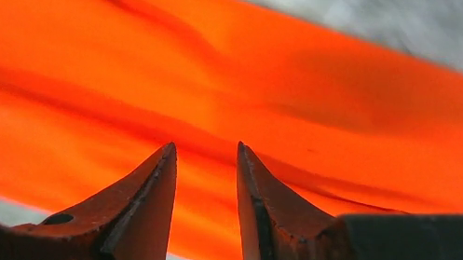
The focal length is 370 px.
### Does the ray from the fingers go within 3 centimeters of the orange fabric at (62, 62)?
no

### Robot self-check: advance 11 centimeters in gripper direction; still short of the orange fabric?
no

